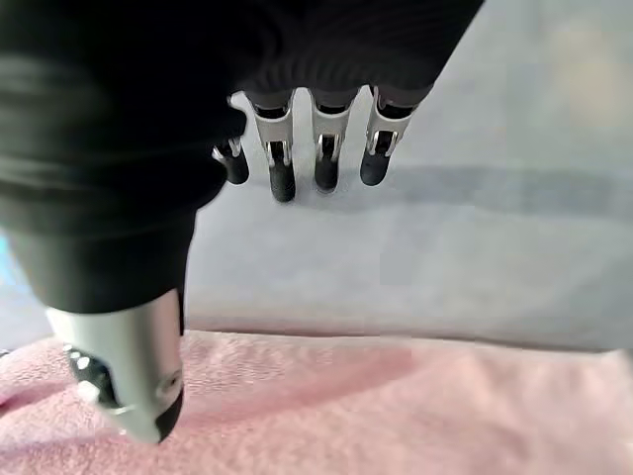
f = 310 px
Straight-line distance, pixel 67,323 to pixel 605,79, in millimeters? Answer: 289 mm
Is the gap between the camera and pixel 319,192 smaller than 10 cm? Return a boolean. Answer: false
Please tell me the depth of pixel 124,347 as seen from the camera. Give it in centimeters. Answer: 6.5 cm
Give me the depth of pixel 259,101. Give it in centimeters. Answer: 11.6 cm
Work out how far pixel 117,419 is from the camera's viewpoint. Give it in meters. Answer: 0.075 m
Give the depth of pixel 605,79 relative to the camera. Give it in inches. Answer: 7.4 in
